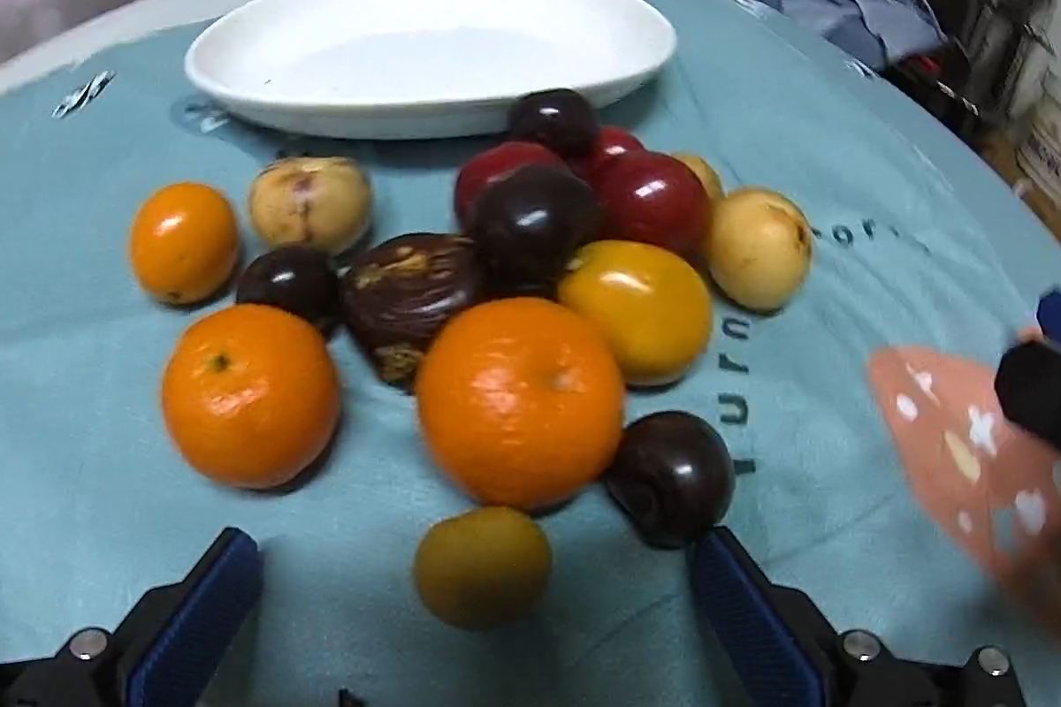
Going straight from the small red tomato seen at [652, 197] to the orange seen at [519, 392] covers 8.0 centimeters.
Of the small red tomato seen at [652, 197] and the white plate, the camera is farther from the white plate.
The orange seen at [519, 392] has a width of 4.3 centimeters.
